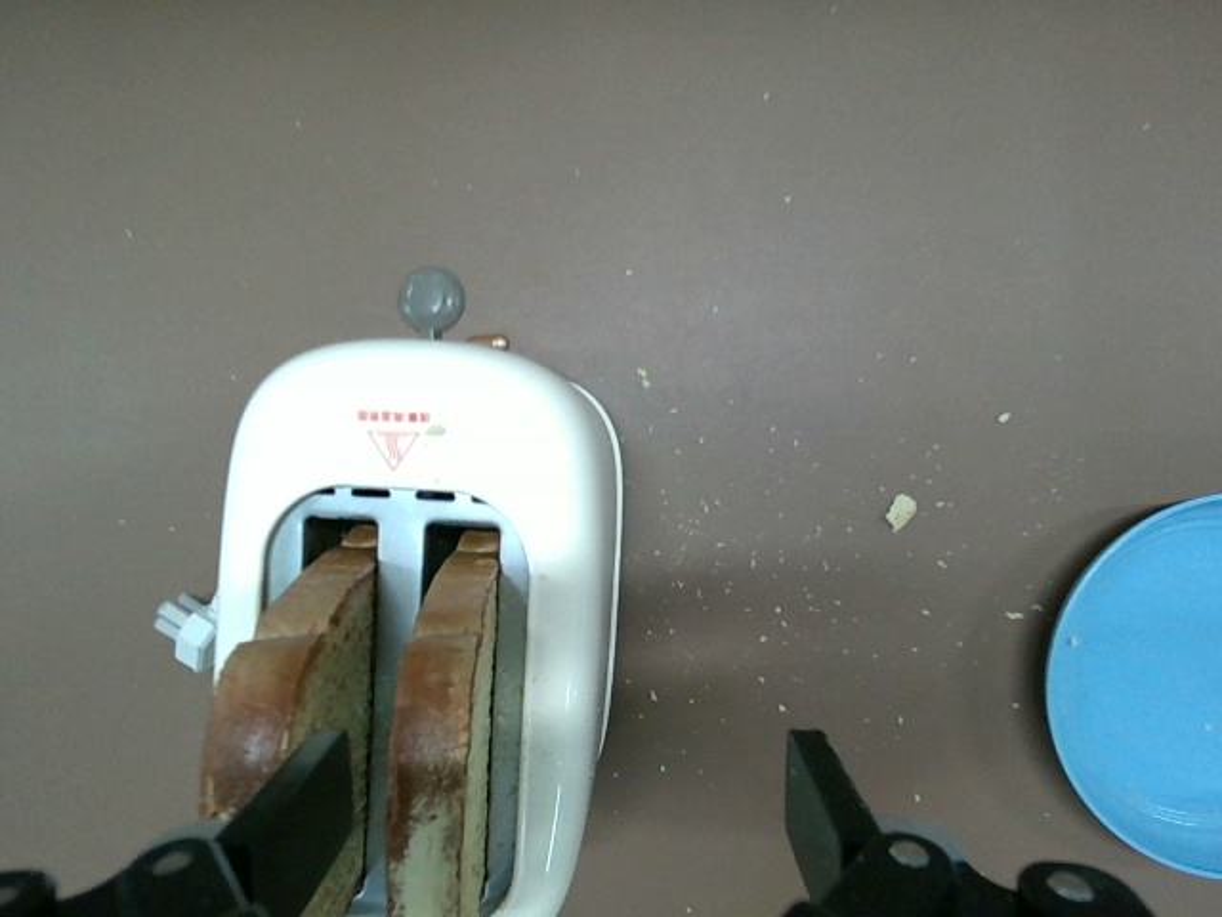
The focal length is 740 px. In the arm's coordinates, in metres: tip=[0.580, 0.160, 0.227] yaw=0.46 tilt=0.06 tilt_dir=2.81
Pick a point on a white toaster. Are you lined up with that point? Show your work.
White toaster: at (554, 516)
Spot straight below the gripper: (599, 635)
Gap right in the image ≈ -0.013 m
Gap up in the image ≈ 0.042 m
Image right, in the arm's axes = (cos(yaw), sin(yaw)) = (cos(0.46), sin(0.46)) = (0.896, 0.444)
Image up, in the arm's axes = (-sin(yaw), cos(yaw)) = (-0.444, 0.896)
Move = gap right × image right + gap up × image up = -0.013 × (0.896, 0.444) + 0.042 × (-0.444, 0.896) = (-0.030, 0.032) m
New position = tip + move = (0.580, 0.160) + (-0.030, 0.032) = (0.550, 0.192) m
Distance to move = √((-0.030)² + 0.032²) = 0.044 m
Lined up (within 0.02 m)? 0.044 ≥ 0.02, so no
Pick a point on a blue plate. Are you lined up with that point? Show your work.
Blue plate: at (1144, 688)
Spot straight below the gripper: (599, 635)
Gap right in the image ≈ 0.281 m
Gap up in the image ≈ -0.072 m
Image right, in the arm's axes = (cos(yaw), sin(yaw)) = (cos(0.46), sin(0.46)) = (0.896, 0.444)
Image up, in the arm's axes = (-sin(yaw), cos(yaw)) = (-0.444, 0.896)
Move = gap right × image right + gap up × image up = 0.281 × (0.896, 0.444) + (-0.072) × (-0.444, 0.896) = (0.284, 0.060) m
New position = tip + move = (0.580, 0.160) + (0.284, 0.060) = (0.864, 0.220) m
Distance to move = √(0.284² + 0.060²) = 0.290 m
Lined up (within 0.02 m)? 0.290 ≥ 0.02, so no
